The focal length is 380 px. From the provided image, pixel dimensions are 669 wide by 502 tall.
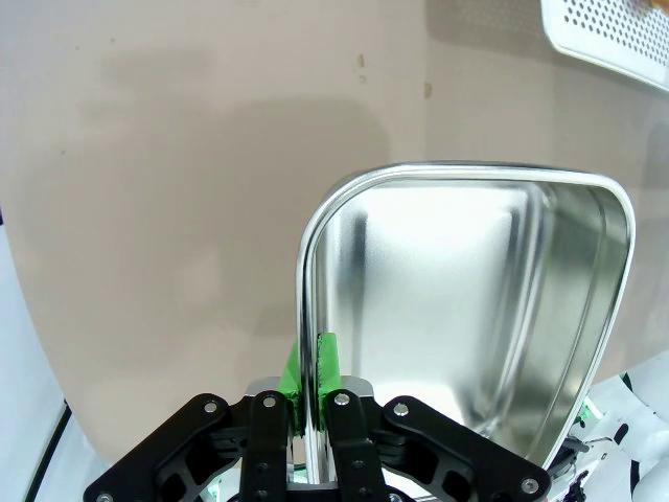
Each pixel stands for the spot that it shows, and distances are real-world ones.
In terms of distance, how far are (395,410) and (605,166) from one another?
1.309ft

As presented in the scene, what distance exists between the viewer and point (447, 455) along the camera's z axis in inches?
3.41

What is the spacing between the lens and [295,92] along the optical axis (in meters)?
0.263

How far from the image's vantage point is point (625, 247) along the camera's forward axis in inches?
5.30

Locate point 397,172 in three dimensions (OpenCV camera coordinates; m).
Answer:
(0.021, -0.026, 0.111)

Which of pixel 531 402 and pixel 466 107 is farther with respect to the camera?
pixel 466 107

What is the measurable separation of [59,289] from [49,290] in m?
0.011

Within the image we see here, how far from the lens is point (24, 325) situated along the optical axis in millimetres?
895

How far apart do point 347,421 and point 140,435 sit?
0.379 metres

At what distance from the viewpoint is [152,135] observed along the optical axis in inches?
10.07

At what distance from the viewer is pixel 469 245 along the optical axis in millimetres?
186

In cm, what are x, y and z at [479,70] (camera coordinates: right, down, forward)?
(12.9, -16.0, 27.7)

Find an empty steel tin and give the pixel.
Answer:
[470, 344]

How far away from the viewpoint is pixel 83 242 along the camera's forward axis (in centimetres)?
27.4

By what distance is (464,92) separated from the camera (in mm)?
283

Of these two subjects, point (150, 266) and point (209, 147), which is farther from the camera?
point (150, 266)

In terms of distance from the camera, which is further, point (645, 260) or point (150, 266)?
point (645, 260)

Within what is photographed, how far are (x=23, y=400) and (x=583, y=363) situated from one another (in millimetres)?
1460
